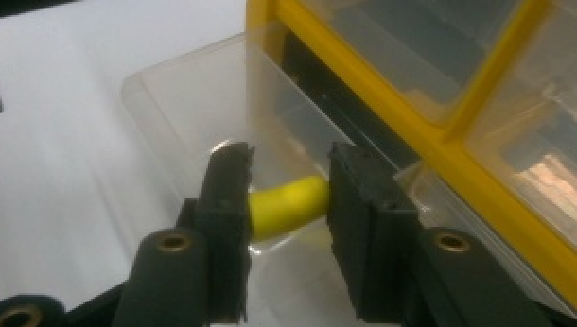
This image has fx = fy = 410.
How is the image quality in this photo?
Slightly blurry, dim and grainy
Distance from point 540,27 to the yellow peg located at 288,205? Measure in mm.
104
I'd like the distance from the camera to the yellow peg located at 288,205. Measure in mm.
85
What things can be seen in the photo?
Black gripper fingers, small yellow rounded object, clear plastic drawer, yellow-framed drawer unit, white surface
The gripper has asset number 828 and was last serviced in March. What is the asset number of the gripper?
The gripper's asset number is 828.
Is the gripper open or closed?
The gripper is partly closed, with its fingers holding a small object between them.
